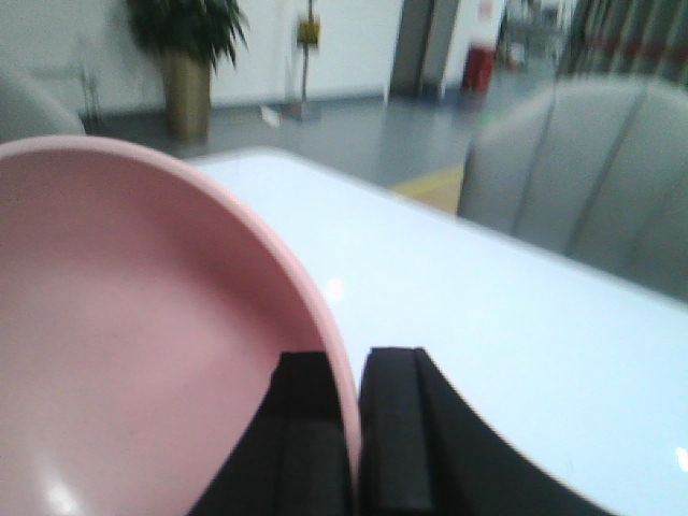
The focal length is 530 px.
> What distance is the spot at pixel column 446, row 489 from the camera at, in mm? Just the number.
73
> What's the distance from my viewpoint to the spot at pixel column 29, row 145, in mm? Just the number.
120
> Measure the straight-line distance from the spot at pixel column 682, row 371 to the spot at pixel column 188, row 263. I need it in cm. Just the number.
48.6
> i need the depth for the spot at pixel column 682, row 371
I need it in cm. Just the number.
47.5
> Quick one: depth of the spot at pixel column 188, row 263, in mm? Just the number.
152
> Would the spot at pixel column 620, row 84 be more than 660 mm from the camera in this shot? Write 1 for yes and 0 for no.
1
